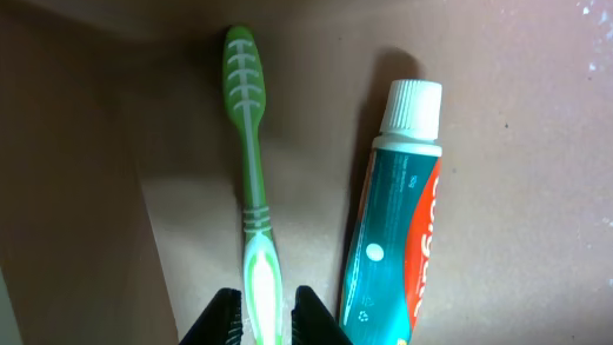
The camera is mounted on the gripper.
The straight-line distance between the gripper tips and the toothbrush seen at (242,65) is 0.066 meters.
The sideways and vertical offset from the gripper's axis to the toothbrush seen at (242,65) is 0.003 meters to the left and 0.051 meters up.
